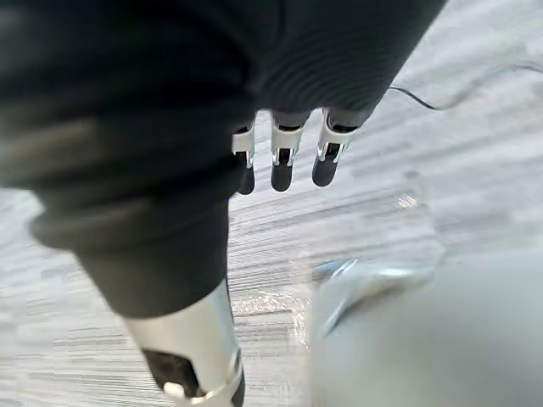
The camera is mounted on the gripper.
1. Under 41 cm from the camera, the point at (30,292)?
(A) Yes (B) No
B
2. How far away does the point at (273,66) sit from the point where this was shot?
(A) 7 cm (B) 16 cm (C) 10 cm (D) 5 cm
A
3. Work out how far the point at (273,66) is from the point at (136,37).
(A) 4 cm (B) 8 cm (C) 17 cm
A
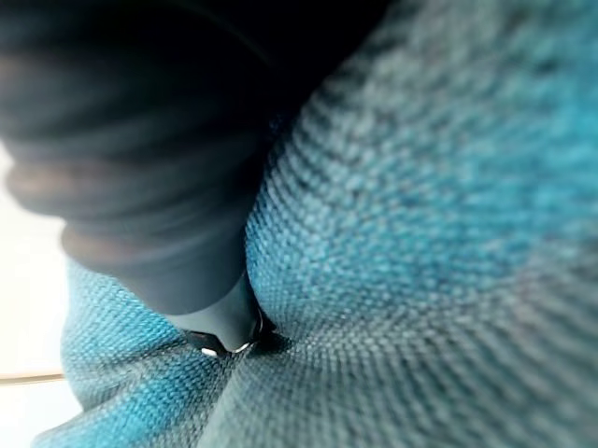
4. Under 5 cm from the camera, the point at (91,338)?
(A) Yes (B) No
B
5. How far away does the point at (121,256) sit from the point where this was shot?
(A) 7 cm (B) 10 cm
A
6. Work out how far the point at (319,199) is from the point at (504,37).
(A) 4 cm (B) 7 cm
A
